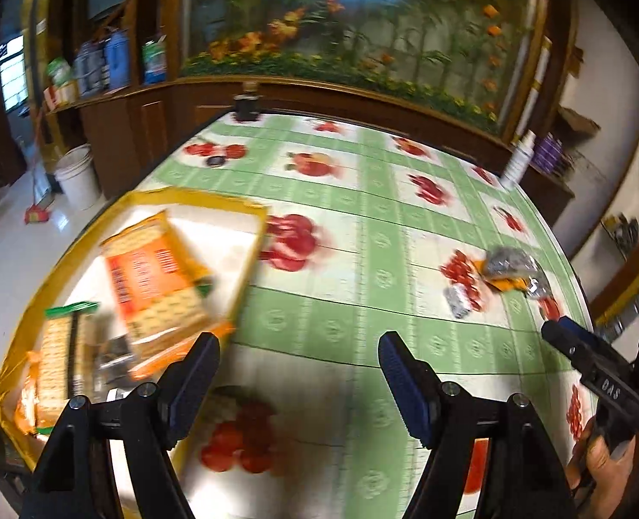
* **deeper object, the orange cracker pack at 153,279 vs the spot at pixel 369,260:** The spot at pixel 369,260.
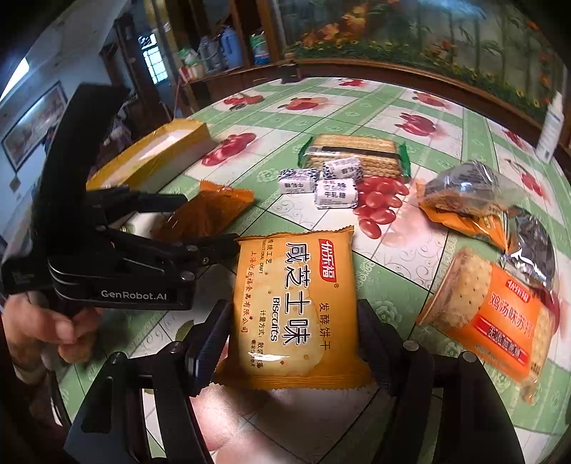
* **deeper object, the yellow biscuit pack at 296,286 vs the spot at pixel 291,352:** The yellow biscuit pack at 296,286.
